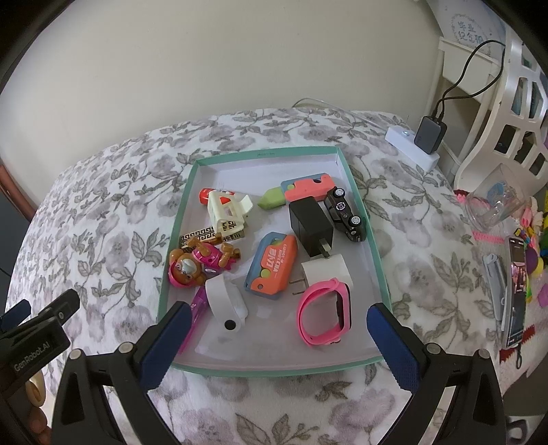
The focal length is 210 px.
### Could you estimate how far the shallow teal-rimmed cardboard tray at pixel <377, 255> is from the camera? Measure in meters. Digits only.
0.204

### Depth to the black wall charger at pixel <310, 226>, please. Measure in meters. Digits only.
0.204

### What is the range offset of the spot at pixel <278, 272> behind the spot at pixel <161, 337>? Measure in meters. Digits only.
0.135

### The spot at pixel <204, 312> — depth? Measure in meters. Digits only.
0.214

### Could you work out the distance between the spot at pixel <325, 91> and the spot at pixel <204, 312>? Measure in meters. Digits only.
0.544

